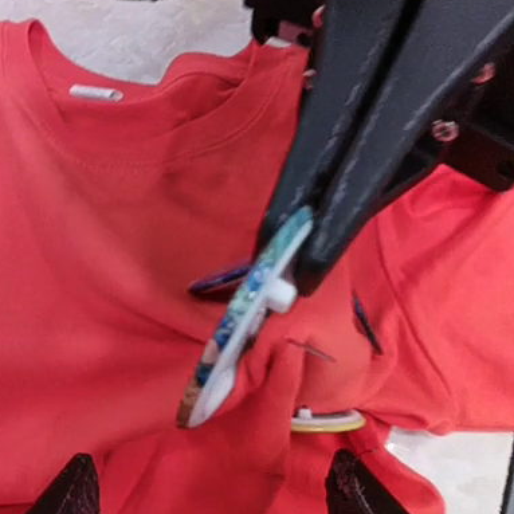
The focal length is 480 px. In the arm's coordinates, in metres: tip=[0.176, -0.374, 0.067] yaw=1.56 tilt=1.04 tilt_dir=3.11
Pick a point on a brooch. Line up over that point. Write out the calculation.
Brooch: at (239, 318)
Going straight down, the gripper lands at: (206, 487)
Error right in the image ≈ 0.003 m
Error up in the image ≈ 0.017 m
Image right, in the arm's axes = (cos(yaw), sin(yaw)) = (cos(1.56), sin(1.56)) = (0.011, 1.000)
Image up, in the arm's axes = (-sin(yaw), cos(yaw)) = (-1.000, 0.011)
Move = error right * image right + error up * image up = 0.003 * (0.011, 1.000) + 0.017 * (-1.000, 0.011) = (-0.017, 0.003) m
Goal = tip + move = (0.176, -0.374) + (-0.017, 0.003) = (0.159, -0.371) m
Distance to move = sqrt((-0.017)^2 + 0.003^2) = 0.017 m
Already lined up (within 0.02 m)? 0.017 < 0.02, so yes
